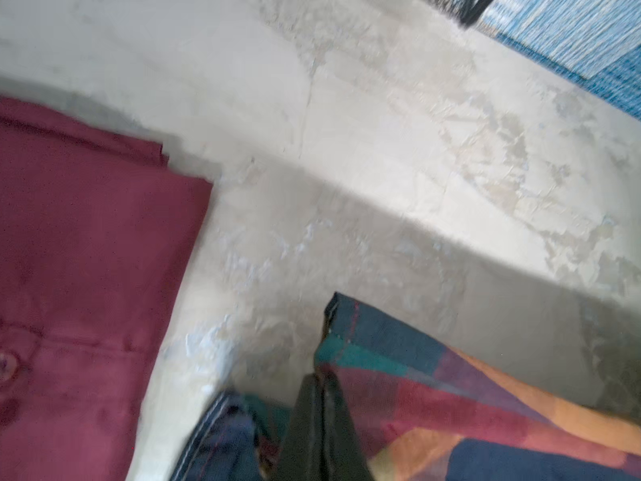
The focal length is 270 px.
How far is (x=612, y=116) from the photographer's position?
31.1cm

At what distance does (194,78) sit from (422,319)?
0.811 ft

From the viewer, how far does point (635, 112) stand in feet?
1.141

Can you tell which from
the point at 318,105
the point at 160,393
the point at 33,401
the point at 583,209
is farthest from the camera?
the point at 583,209

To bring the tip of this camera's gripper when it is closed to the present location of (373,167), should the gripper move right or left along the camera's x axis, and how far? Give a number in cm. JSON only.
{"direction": "right", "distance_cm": 4.5}

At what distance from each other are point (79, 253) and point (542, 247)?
355mm

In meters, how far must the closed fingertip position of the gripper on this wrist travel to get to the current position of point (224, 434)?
0.112

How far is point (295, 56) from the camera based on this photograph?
0.225 meters

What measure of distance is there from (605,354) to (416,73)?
30.2cm

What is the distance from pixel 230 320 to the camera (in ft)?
0.598

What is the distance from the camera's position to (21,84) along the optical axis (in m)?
0.173

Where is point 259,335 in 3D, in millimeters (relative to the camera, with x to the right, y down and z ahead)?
(-42, 60, 185)

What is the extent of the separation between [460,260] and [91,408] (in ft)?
0.851

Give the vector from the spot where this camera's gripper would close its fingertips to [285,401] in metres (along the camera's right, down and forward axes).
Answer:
(-0.022, 0.052, 0.087)

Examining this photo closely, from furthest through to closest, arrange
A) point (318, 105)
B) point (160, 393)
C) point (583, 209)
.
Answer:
point (583, 209)
point (318, 105)
point (160, 393)

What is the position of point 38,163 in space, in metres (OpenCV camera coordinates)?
(-0.145, -0.037, 0.137)

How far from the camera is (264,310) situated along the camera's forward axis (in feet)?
0.617

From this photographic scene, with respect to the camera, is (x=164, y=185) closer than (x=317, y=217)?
Yes

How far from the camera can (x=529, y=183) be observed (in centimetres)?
26.4

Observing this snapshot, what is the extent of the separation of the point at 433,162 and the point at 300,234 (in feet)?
0.450

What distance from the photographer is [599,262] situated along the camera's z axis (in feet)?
0.886

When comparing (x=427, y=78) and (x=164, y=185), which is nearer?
(x=164, y=185)

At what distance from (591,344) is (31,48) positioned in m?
0.498

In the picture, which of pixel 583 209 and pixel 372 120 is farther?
pixel 583 209

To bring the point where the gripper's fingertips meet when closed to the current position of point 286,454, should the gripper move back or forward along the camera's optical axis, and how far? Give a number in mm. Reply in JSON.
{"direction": "back", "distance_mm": 35}

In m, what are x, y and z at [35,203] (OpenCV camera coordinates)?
(-0.144, -0.017, 0.135)

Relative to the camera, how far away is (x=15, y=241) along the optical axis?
131mm
